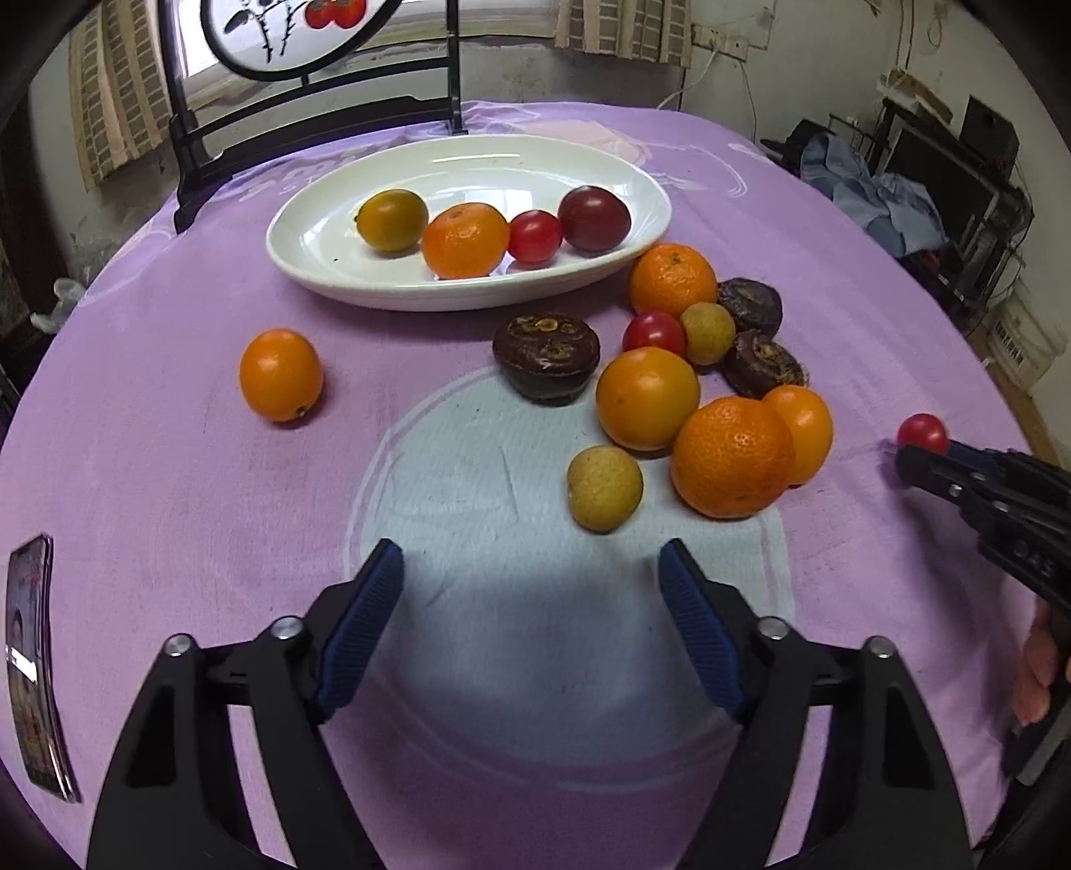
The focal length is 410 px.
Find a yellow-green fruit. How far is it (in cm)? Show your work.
Pixel: (604, 478)
Opposite edges: (605, 446), (605, 532)
Size in the image = 532 - 446 = 86 px
Physical size ~ 2.8 cm
Distance from the camera = focal length * physical size / size in the image = 410 * 2.8 / 86 = 13.3 cm
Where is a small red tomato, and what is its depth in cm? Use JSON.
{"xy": [656, 327], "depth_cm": 15.9}
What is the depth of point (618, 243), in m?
0.20
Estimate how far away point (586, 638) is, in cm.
11.5
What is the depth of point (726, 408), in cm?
12.0
